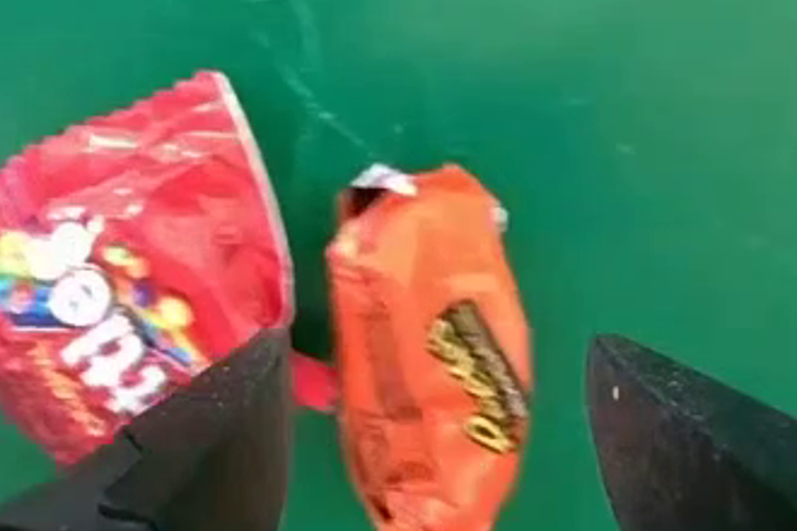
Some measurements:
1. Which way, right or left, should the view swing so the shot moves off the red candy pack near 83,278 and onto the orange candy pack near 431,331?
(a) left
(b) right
b
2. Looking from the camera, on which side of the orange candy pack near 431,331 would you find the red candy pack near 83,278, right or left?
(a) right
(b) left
b
